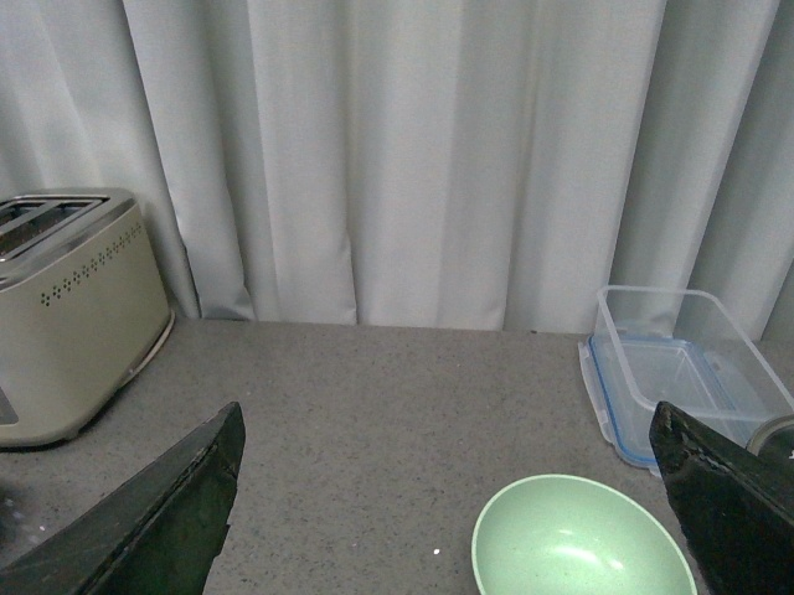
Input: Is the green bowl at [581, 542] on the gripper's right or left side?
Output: right
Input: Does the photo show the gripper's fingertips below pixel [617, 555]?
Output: no
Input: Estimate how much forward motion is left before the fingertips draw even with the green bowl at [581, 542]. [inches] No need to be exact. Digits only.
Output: 6
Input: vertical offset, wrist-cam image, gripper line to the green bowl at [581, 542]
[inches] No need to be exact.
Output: down: 11
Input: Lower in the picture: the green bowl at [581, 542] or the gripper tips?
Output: the green bowl at [581, 542]
